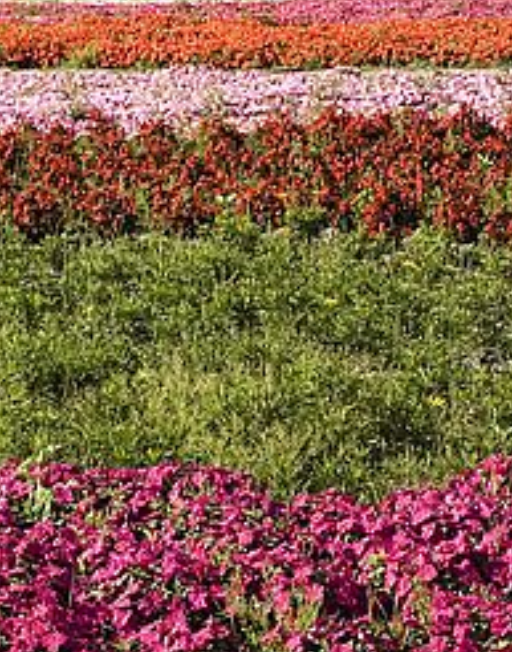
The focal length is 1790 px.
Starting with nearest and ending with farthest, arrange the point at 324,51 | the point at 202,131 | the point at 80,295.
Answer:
the point at 80,295, the point at 202,131, the point at 324,51

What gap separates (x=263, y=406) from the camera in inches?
278

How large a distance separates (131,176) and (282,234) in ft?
4.53

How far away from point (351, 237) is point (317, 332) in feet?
6.51

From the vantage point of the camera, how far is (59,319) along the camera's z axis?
843cm

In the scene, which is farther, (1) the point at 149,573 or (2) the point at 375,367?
(2) the point at 375,367

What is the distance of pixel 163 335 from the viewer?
27.0 feet

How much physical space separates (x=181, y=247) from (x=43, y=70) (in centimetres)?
846

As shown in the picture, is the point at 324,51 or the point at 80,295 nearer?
the point at 80,295

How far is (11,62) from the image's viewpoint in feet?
61.2

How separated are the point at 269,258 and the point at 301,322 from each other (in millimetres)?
1105

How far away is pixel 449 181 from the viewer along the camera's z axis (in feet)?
35.1

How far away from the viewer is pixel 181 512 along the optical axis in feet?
18.2

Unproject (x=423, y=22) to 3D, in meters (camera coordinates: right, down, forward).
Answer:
(1.96, -3.57, 21.07)

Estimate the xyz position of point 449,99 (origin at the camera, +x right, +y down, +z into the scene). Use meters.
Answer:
(1.53, -1.79, 14.17)

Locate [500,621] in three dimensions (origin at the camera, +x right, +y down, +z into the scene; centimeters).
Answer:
(65, 79, 478)

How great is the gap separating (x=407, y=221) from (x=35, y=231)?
7.17ft

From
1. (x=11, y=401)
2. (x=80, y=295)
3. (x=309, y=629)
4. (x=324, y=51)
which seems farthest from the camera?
(x=324, y=51)

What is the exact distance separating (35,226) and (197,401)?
140 inches

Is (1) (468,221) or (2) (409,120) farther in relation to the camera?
(2) (409,120)

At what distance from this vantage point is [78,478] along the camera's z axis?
5914 millimetres

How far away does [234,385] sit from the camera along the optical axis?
7.37 m

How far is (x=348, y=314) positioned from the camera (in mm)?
8361
